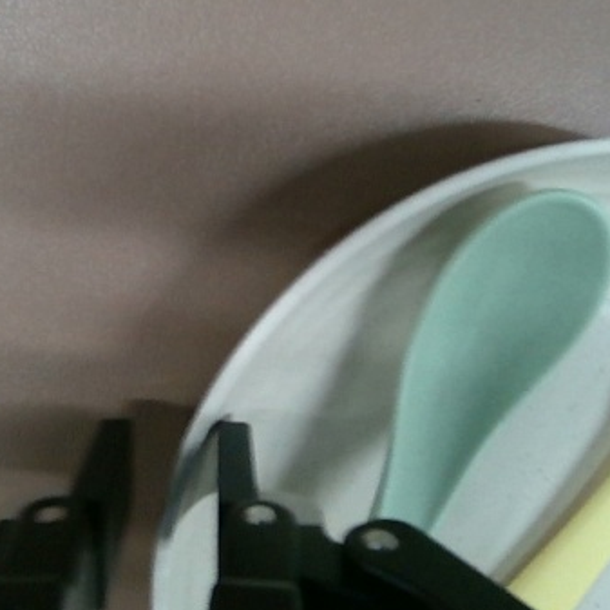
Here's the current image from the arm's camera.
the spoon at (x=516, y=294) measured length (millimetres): 73
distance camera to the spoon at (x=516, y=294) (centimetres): 15.4
